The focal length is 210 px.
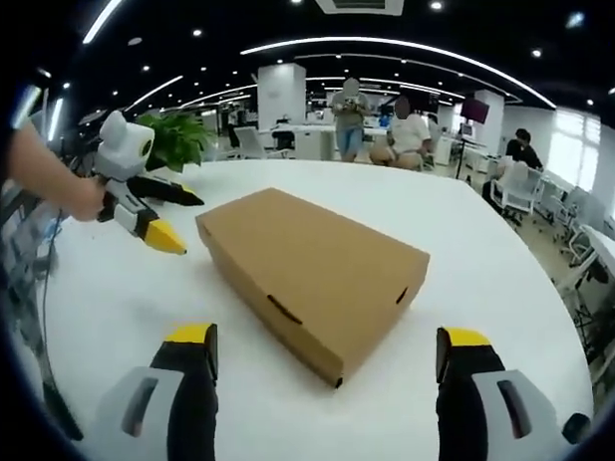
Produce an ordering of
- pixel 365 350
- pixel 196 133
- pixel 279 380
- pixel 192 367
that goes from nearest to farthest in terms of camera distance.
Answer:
pixel 192 367 < pixel 365 350 < pixel 279 380 < pixel 196 133

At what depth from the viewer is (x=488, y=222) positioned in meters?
0.444

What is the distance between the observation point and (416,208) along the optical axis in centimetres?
51.1

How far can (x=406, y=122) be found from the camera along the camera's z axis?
6.982ft

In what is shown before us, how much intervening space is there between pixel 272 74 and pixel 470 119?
469.3cm

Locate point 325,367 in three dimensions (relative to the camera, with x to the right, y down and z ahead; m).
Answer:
(0.014, 0.116, 0.150)

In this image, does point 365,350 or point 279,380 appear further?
point 279,380

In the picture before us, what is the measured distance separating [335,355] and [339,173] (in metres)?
0.729

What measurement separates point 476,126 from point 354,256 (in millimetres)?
3766

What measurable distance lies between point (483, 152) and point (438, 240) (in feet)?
11.601

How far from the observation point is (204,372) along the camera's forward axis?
63mm

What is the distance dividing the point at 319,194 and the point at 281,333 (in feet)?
1.490

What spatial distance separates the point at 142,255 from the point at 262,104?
18.496 feet

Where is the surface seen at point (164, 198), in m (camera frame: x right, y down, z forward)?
(-0.220, -0.050, 0.267)

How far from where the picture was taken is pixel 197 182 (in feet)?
2.569

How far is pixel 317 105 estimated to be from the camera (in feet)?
17.764

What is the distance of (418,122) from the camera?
2.044 m

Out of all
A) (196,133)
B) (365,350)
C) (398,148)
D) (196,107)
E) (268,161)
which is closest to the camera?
(365,350)

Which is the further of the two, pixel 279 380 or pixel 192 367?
pixel 279 380

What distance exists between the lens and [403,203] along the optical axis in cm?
54.0

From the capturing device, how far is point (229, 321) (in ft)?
0.801

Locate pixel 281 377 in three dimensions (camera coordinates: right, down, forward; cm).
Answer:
(-3.0, 15.5, 18.0)

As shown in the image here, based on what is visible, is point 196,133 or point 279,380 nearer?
point 279,380
